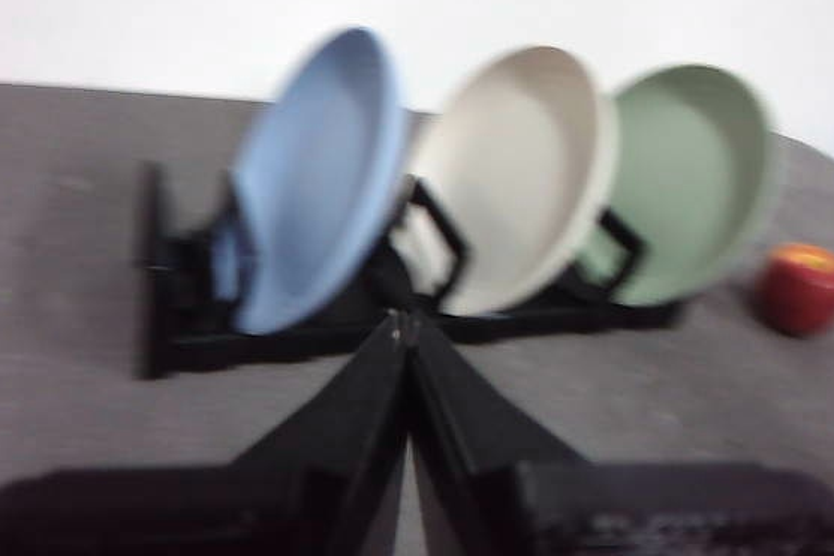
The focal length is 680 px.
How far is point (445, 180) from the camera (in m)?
0.537
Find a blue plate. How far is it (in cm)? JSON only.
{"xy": [316, 167], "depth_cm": 44.0}
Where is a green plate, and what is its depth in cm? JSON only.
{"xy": [692, 189], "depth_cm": 51.7}
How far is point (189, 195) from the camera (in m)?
0.547
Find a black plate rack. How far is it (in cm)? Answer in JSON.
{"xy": [187, 331], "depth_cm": 39.2}
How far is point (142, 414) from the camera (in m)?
0.360
